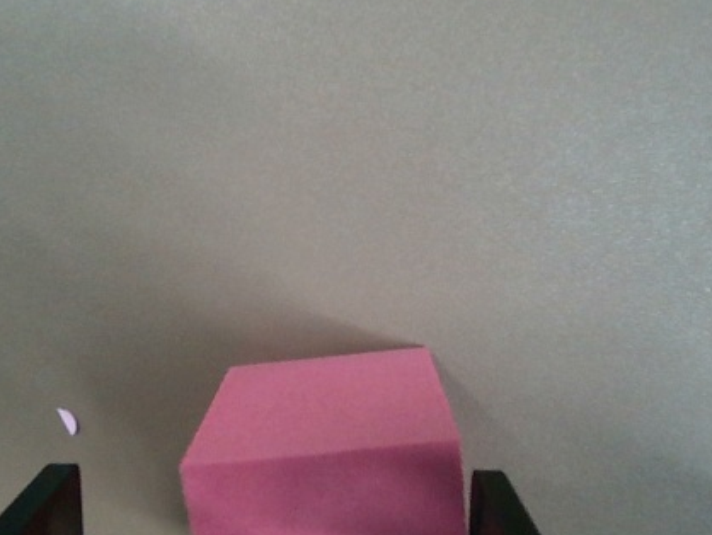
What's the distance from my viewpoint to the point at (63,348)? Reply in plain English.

Somewhere near 7.5 inches.

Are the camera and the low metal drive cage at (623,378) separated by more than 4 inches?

I don't see the low metal drive cage anywhere in the frame.

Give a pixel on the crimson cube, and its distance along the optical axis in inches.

(331,501), 5.3 inches

